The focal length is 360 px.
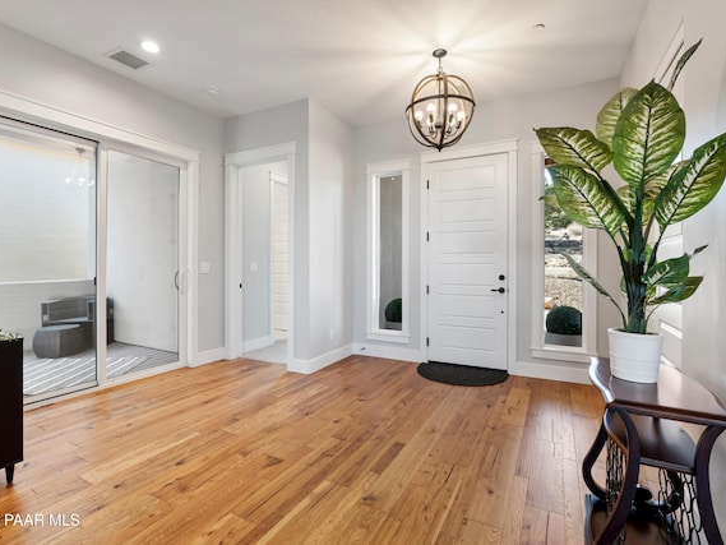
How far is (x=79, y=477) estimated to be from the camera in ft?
6.61

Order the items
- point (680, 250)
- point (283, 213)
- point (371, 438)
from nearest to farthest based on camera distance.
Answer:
point (680, 250)
point (371, 438)
point (283, 213)

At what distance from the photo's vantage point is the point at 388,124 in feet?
15.3

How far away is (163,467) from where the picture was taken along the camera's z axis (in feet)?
6.97

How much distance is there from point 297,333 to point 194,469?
6.70ft

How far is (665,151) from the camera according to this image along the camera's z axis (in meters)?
1.23

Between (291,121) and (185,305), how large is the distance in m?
2.46

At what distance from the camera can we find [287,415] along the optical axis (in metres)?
2.89

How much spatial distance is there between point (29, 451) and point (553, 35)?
15.7 ft

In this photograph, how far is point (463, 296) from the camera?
13.9ft

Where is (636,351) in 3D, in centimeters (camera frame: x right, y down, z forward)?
(100, 29, 133)

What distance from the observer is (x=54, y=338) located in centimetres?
319

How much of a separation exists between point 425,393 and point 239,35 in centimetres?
347

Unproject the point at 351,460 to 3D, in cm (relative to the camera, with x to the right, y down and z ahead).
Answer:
(-7, 116, 224)

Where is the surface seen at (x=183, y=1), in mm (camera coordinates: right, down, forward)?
(-1257, -1891, 2531)

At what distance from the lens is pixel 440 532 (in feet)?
5.30

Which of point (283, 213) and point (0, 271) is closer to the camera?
point (0, 271)

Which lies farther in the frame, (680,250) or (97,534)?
(680,250)

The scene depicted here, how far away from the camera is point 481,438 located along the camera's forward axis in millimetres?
2512

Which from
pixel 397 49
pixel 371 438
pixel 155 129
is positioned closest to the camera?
pixel 371 438

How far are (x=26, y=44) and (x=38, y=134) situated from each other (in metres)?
0.68

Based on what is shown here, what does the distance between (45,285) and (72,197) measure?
83cm

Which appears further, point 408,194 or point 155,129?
point 408,194
